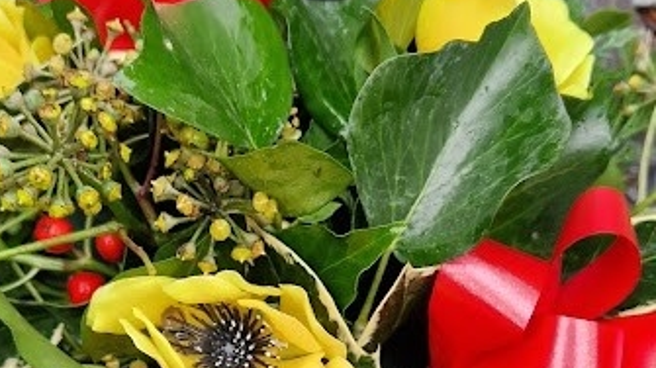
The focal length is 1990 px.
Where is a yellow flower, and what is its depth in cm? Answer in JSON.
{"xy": [232, 343], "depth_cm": 53.7}
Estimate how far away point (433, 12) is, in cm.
56.8
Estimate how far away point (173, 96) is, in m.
0.516
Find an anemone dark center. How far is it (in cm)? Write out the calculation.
Pixel: (222, 339)
Edges: (163, 318), (277, 359)
Apparent size = √((277 − 163)² + (359 − 318)²) = 121 px
Actual size ≈ 3.3 cm
Distance from the camera = focal length × actual size / apparent size = 1990 × 3.3 / 121 = 54.3 cm
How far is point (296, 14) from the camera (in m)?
0.564
